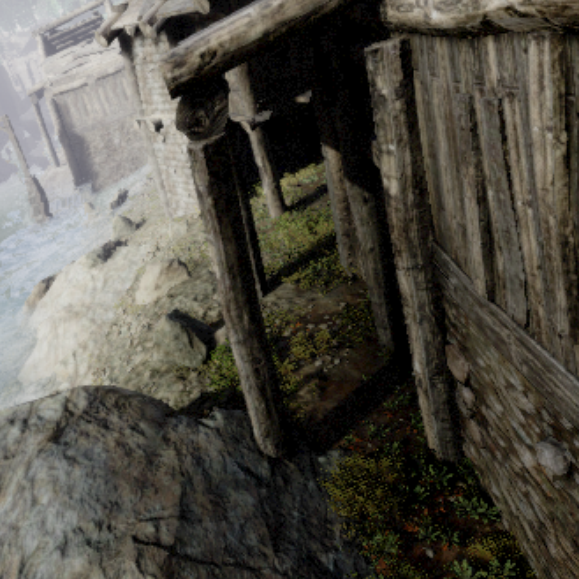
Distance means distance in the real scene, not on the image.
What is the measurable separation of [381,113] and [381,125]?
125mm

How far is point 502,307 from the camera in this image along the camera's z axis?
465cm

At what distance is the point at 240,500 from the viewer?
6450mm

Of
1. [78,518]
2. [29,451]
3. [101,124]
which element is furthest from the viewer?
[101,124]

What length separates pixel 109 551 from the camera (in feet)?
17.9

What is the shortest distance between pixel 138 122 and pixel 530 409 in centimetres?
1481

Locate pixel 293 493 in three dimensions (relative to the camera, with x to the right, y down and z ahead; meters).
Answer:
(-0.03, 2.21, 6.82)

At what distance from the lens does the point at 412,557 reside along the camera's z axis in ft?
20.8

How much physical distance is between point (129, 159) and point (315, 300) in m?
23.6

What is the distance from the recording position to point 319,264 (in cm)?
1199

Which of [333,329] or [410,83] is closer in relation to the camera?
[410,83]

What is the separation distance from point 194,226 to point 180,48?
11377 millimetres

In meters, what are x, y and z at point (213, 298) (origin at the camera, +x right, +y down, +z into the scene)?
(-1.63, 0.13, 11.83)

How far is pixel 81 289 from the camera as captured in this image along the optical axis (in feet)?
50.6

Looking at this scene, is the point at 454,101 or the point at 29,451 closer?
the point at 454,101

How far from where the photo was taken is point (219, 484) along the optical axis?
6524mm

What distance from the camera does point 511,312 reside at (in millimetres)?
4365

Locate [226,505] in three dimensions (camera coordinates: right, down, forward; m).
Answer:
(-0.72, 2.21, 6.31)

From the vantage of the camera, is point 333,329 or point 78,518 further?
point 333,329

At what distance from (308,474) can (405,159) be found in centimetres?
385

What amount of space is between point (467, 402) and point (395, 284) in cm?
243

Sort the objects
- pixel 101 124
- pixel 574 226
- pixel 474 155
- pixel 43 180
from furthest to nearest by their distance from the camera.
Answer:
pixel 43 180, pixel 101 124, pixel 474 155, pixel 574 226

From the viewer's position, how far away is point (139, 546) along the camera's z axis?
553 cm
